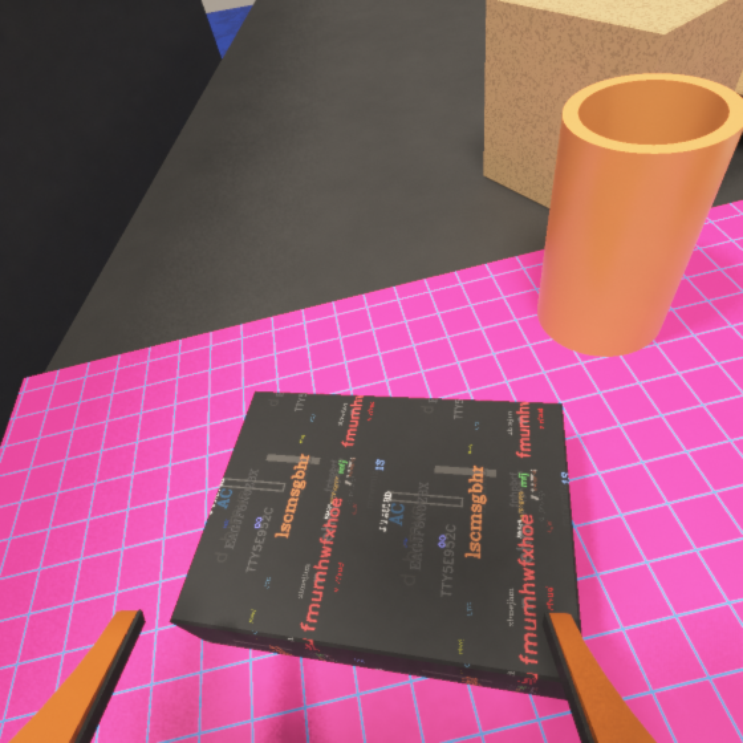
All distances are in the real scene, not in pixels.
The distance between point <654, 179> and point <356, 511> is 5.0 in.
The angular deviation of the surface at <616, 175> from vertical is 0 degrees.
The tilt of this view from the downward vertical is 40 degrees.
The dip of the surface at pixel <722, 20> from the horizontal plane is 90 degrees.
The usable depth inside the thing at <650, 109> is 3.2 in.
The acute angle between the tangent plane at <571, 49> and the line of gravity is 0 degrees.
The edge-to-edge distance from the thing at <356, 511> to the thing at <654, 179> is 1.8 in.
